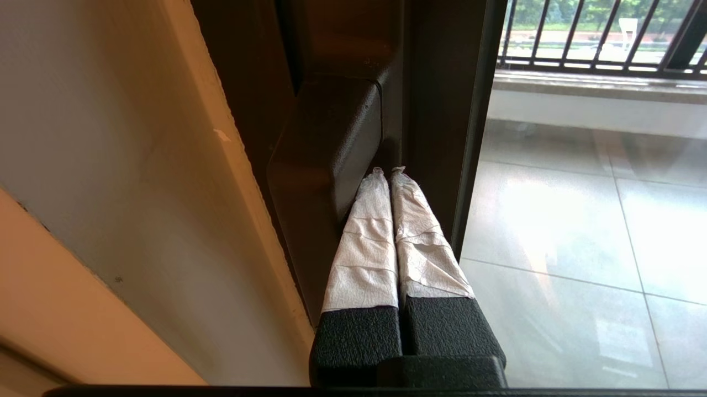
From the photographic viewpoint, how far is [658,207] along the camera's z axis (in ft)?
4.572

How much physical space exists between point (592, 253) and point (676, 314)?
0.283 meters

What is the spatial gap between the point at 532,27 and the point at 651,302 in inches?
46.01

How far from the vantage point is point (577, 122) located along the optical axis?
1.660 metres

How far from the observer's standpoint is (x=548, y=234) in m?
1.364

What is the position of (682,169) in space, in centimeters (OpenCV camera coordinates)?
(137.9, -13.9, 149.5)

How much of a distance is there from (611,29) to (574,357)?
1.303 meters

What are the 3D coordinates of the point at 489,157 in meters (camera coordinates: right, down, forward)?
(0.620, -0.206, 1.657)

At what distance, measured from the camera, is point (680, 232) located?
130.9 centimetres

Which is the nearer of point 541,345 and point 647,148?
point 541,345

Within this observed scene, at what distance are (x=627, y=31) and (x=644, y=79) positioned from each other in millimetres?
217

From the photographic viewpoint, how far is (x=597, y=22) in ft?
4.766

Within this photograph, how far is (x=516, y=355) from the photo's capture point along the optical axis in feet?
3.527

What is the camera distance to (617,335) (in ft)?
3.622

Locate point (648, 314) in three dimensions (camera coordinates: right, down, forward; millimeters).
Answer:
(942, 360, 1138)

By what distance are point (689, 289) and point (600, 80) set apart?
0.900 metres

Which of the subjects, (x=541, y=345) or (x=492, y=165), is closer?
(x=541, y=345)

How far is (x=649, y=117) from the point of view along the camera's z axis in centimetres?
154.9

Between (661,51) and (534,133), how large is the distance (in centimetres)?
55.3

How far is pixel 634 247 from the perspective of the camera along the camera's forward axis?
1.292 meters
